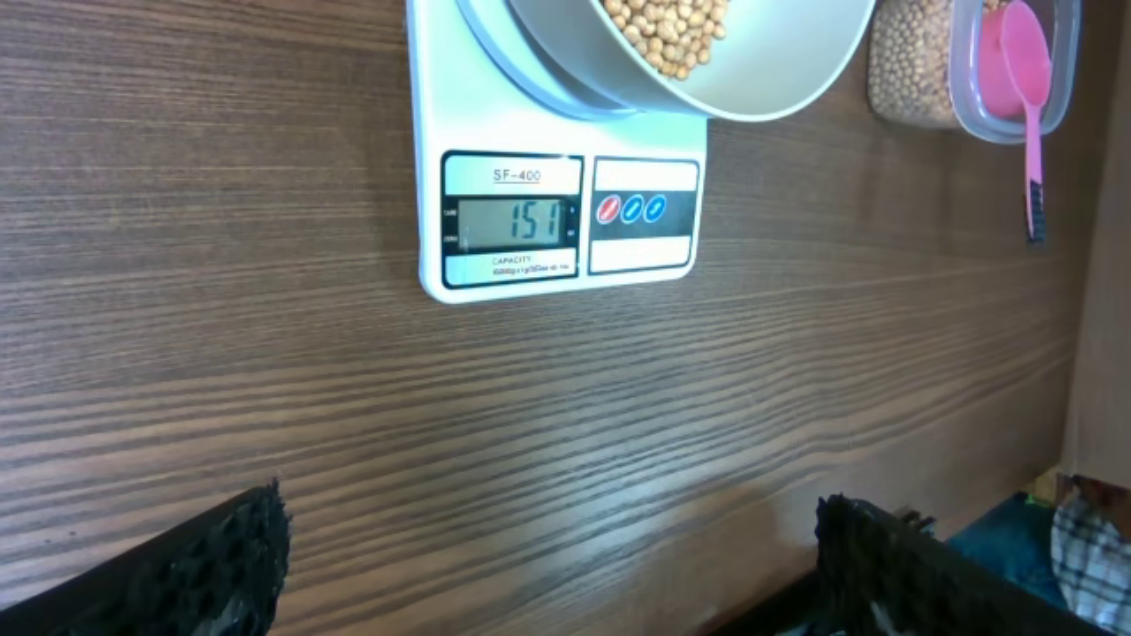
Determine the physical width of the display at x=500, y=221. About 0.8 in.
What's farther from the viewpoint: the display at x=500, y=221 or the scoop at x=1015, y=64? The scoop.
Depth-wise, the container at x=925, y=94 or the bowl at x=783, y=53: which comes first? The bowl.
